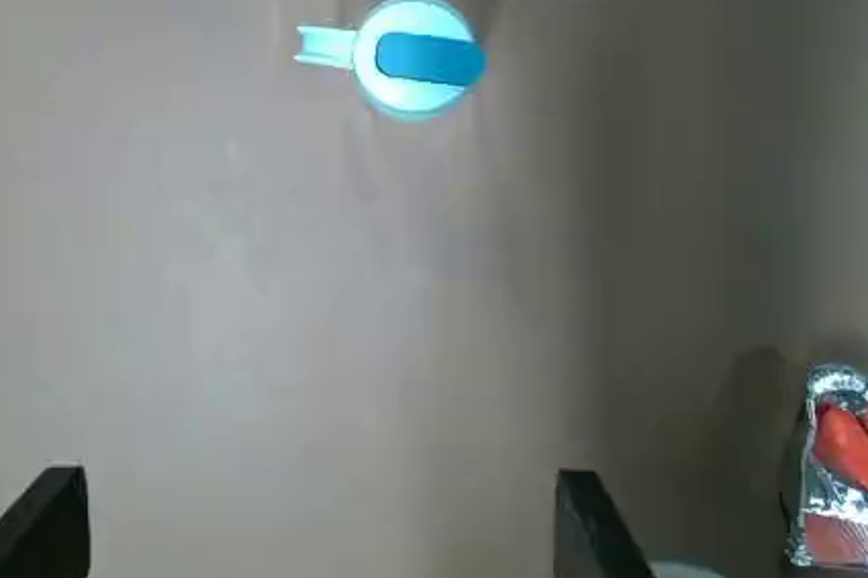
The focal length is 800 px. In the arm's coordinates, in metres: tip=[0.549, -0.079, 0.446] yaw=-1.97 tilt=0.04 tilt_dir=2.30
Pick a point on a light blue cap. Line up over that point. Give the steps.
Light blue cap: at (413, 56)
Going straight down, the gripper lands at: (379, 194)
Offset right in the picture ≈ 0.022 m
Offset up in the picture ≈ 0.093 m
Picture right, in the arm's axes = (cos(yaw), sin(yaw)) = (cos(-1.97), sin(-1.97)) = (-0.389, -0.921)
Picture up, in the arm's axes = (-sin(yaw), cos(yaw)) = (0.921, -0.389)
Move = offset right · picture right + offset up · picture up = 0.022 · (-0.389, -0.921) + 0.093 · (0.921, -0.389) = (0.077, -0.056) m
Goal = tip + move = (0.549, -0.079) + (0.077, -0.056) = (0.626, -0.135) m
Distance to move = √(0.077² + (-0.056)²) = 0.095 m
Lined up before moving (within 0.02 m)? 0.095 ≥ 0.02, so no
